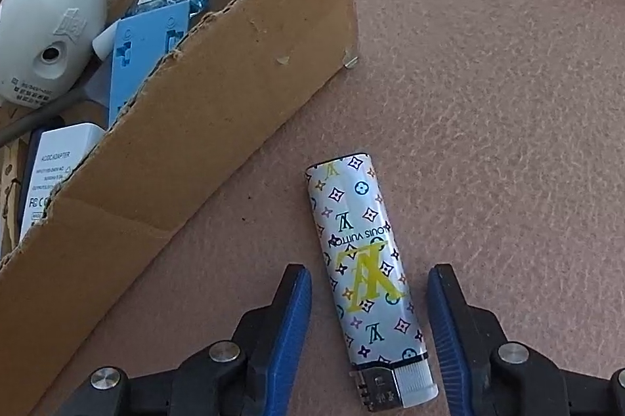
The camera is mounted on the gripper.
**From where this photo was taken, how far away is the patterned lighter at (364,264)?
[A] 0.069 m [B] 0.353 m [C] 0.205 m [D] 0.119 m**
D

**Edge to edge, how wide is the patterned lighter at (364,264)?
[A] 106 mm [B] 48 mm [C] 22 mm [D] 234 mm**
C

